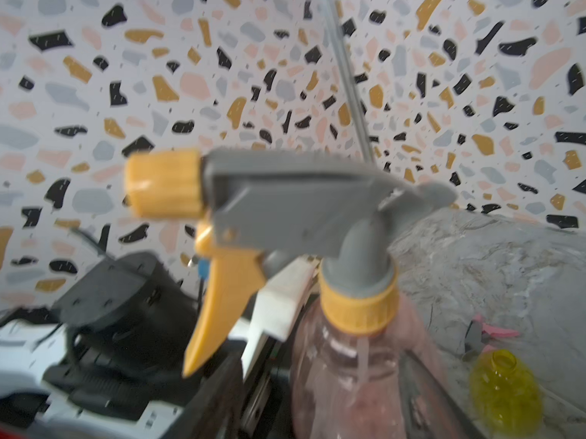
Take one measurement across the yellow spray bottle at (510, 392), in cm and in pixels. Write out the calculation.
Real size ≈ 9.0 cm
Edges: (473, 403), (537, 385)
Size in pixels = sqrt((537 - 473)^2 + (403 - 385)^2) = 66 px
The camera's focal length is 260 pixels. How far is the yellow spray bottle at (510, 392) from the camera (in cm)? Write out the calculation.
Depth = focal length * real size / size in pixels = 260 * 9.0 / 66 = 35.5 cm
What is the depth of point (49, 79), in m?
0.442
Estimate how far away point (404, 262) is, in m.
0.680
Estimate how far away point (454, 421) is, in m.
0.063
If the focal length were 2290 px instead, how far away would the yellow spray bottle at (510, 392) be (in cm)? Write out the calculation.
Depth = focal length * real size / size in pixels = 2290 * 9.0 / 66 = 312.3 cm
